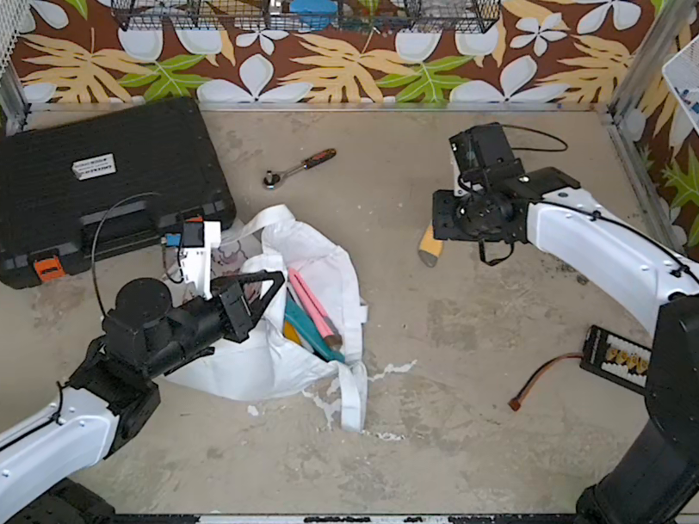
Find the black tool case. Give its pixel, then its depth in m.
(71, 192), 1.022 m
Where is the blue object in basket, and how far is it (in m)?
(316, 10), 0.961 m
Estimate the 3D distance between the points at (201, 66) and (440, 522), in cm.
83.6
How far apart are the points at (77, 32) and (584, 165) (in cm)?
95.9
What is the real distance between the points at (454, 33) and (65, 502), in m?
0.931
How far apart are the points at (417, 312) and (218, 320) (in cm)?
37.5
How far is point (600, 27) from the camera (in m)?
1.133
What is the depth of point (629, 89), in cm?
121.7
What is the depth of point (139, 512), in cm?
79.4
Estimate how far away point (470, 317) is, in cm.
96.1
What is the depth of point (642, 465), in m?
0.586
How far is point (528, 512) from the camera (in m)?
0.793
